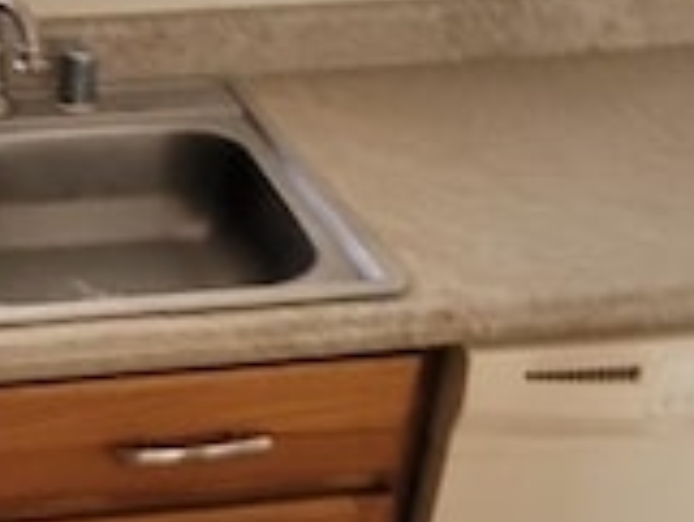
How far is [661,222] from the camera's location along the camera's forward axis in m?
1.18

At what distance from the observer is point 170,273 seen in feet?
4.39

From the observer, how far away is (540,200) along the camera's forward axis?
3.96 ft

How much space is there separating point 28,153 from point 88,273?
161mm

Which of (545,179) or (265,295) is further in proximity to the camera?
(545,179)

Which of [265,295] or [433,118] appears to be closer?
[265,295]

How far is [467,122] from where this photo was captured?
1.39 metres

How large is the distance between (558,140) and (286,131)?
0.29 m

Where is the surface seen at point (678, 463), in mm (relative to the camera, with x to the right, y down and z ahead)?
(287, 192, 1159)

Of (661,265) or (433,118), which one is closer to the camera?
(661,265)

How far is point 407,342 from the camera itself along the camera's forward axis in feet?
3.21

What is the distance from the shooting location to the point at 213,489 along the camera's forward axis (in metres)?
1.02

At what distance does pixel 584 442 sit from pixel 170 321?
1.35ft

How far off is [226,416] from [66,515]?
0.57 ft

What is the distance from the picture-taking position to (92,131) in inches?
51.9

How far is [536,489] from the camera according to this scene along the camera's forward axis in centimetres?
112

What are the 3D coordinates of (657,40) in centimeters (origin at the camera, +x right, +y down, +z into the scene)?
(38, -28, 169)

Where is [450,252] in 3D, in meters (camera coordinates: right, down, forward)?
(0.08, -0.01, 1.08)

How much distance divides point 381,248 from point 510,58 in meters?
0.61

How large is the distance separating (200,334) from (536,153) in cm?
54

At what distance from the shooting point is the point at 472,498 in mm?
1095
